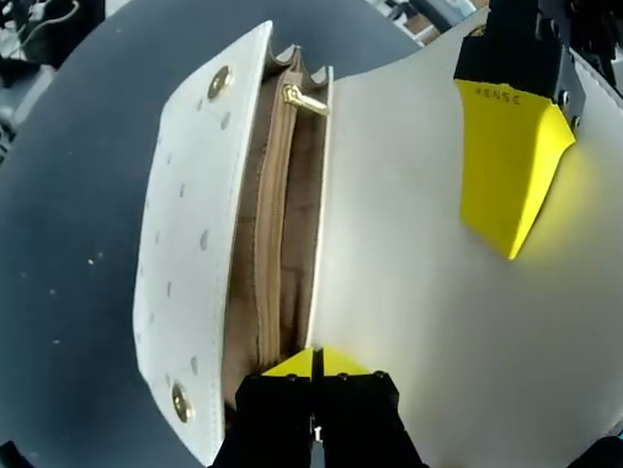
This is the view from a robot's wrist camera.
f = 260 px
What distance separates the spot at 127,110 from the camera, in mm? 168mm.
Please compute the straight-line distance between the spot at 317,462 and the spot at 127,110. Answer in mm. 398mm.
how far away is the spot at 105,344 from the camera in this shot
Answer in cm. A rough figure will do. 14cm.
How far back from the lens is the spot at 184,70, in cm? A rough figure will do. 20cm.
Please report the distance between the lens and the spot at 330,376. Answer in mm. 79mm.
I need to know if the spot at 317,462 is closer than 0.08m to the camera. No.
